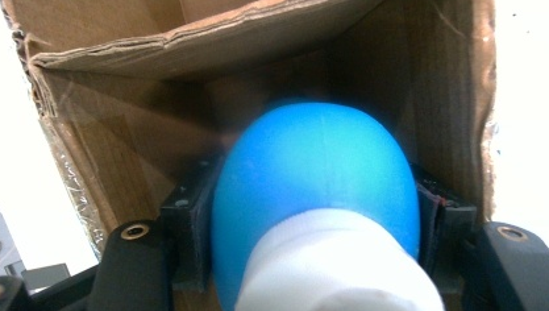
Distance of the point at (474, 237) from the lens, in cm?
6.7 cm.
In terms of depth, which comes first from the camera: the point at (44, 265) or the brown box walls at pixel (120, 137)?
The brown box walls at pixel (120, 137) is closest.
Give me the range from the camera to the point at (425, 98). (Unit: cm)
I'd estimate 8.5 cm.
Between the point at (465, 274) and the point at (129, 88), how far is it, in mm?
It's about 114 mm.
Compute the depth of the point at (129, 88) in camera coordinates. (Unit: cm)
Roughly 9.9 cm.
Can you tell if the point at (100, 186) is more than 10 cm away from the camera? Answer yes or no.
no
